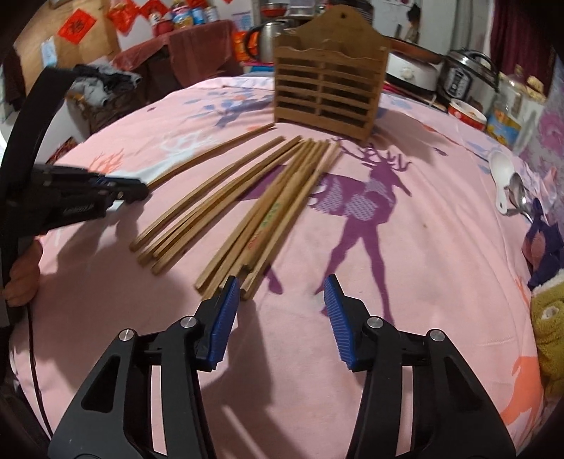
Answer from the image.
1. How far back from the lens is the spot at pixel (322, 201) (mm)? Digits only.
181
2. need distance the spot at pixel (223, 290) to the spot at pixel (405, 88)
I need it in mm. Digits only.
846
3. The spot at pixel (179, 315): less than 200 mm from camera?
Yes.
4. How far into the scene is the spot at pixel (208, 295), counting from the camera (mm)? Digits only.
122
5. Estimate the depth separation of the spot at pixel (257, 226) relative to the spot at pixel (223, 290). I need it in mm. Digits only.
58
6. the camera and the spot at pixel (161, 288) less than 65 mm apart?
No.
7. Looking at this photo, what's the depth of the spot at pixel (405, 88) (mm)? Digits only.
570
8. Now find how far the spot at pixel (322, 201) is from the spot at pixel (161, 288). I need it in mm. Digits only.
142
